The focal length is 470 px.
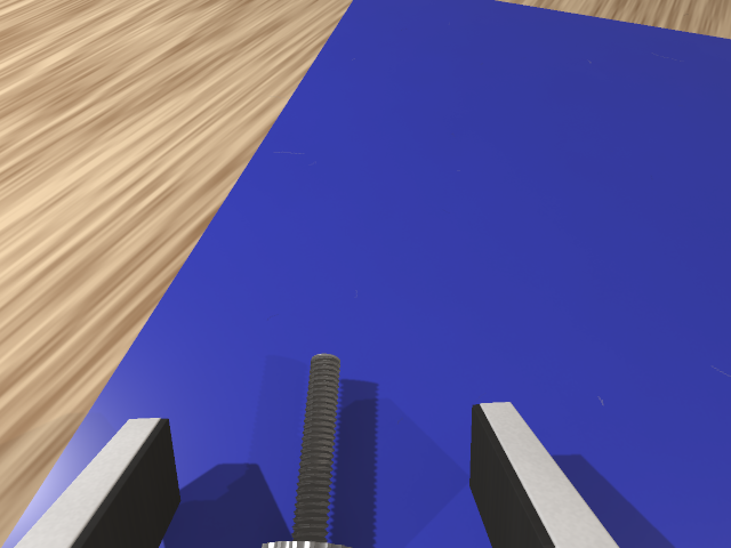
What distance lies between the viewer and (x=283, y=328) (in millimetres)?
139

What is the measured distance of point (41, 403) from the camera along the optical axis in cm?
12.3

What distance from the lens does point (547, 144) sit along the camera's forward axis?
197mm

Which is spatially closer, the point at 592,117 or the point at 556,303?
the point at 556,303

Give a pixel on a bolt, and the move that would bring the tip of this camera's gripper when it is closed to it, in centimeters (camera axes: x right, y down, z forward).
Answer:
[315, 458], offset (-0.2, 0.1, -0.1)

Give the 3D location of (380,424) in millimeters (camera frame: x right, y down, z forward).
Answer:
(4, 39, 123)

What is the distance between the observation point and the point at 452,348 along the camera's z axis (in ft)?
0.451

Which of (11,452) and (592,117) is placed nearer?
(11,452)

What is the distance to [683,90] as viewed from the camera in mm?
226

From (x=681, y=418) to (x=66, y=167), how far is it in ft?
0.715

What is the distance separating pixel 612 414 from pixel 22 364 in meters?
0.162

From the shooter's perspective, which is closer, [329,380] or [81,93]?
[329,380]

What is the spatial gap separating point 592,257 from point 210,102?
0.166 m

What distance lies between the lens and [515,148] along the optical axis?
0.194 metres

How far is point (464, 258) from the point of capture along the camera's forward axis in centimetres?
15.8

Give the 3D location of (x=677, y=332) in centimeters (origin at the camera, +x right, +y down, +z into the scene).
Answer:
(9.6, 1.8, 14.4)

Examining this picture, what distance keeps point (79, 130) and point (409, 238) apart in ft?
0.459

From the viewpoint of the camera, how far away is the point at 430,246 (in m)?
0.161
